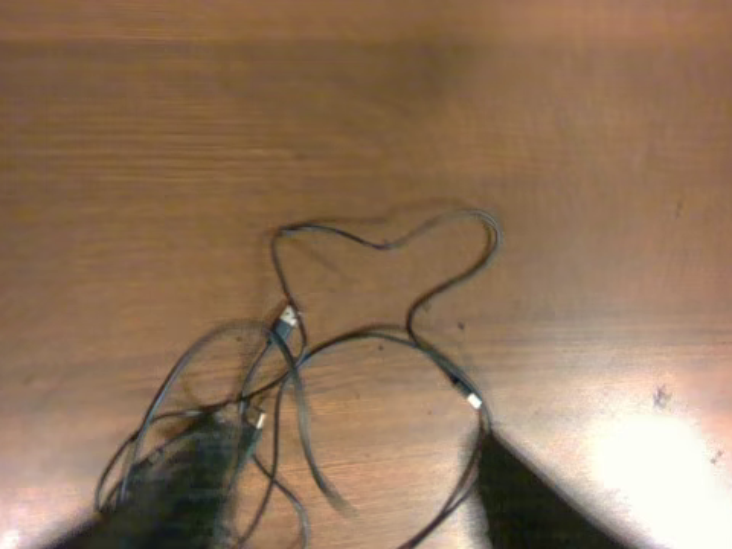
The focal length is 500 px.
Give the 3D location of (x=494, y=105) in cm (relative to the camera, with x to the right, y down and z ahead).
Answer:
(10.5, -13.8, 40.5)

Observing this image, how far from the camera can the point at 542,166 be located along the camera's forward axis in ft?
1.358

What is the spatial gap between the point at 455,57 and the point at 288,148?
6.02 inches

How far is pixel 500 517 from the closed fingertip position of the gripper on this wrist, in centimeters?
2.9

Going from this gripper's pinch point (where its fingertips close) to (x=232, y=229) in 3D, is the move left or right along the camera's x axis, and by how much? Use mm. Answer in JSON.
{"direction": "left", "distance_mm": 100}

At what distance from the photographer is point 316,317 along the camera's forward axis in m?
0.391

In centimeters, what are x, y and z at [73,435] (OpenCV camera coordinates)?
(-22.0, 12.1, 36.8)

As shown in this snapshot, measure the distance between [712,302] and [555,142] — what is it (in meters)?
0.209

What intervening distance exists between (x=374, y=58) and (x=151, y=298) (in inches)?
9.91

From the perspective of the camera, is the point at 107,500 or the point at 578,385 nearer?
the point at 107,500

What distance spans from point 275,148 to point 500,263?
8.04 inches

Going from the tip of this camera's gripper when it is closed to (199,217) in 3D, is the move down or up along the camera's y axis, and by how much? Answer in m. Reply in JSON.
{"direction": "up", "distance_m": 0.077}

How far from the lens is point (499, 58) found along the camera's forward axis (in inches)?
15.86

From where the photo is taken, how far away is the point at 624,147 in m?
0.425

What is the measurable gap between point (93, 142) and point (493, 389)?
0.368m

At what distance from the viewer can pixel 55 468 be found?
1.204 ft

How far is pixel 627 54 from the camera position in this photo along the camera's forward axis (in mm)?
421

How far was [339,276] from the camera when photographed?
0.392 meters

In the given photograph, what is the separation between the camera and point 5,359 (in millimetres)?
357

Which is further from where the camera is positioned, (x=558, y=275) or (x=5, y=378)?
(x=558, y=275)

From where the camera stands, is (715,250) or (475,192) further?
(715,250)

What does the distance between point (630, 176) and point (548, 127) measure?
8.7cm

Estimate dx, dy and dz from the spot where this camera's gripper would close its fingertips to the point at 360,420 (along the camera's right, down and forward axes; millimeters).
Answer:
(-2, 84, 307)

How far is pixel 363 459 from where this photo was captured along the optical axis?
1.328 ft

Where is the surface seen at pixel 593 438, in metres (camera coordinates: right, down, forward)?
(0.202, 0.145, 0.437)
